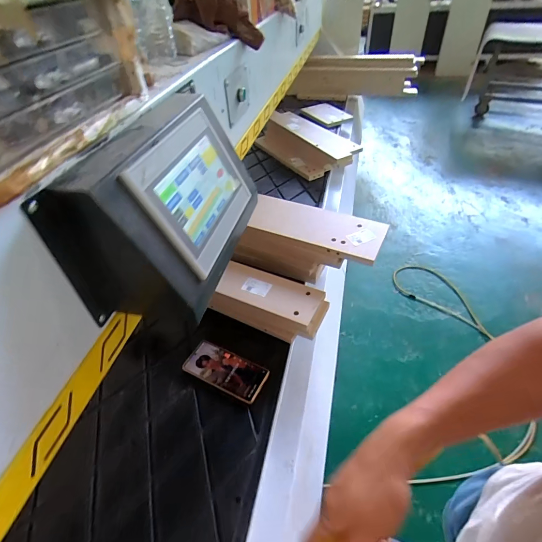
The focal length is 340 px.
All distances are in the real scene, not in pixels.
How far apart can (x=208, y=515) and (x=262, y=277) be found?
446 millimetres

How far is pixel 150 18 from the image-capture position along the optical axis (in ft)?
1.848

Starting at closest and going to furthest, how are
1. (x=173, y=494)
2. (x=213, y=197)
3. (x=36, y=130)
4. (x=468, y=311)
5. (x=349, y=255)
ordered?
(x=36, y=130)
(x=213, y=197)
(x=173, y=494)
(x=349, y=255)
(x=468, y=311)

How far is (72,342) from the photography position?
0.382 m

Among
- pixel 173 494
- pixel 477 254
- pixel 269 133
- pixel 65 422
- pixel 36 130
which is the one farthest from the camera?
pixel 477 254

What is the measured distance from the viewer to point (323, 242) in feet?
2.506

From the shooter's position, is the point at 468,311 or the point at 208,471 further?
the point at 468,311

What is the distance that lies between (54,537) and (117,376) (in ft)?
0.845

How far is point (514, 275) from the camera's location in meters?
2.013

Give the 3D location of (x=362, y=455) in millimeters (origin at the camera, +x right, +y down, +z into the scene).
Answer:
(93, 188, 346)

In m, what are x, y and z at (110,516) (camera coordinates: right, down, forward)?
(-0.241, 0.368, 0.509)

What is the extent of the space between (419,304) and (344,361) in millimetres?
588

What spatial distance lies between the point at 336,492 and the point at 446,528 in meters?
0.386

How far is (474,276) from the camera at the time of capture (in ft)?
6.617

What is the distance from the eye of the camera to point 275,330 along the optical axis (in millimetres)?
721

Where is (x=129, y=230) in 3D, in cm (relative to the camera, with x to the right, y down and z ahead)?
(-14.2, -4.1, 33.9)

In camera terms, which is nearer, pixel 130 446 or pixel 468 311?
pixel 130 446

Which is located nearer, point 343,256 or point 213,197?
point 213,197

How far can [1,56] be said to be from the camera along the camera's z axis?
27.9 centimetres

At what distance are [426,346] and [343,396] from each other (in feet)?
1.717

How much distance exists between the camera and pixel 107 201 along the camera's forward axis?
320mm

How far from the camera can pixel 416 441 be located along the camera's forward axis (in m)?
0.330

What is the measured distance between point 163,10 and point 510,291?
7.027 ft
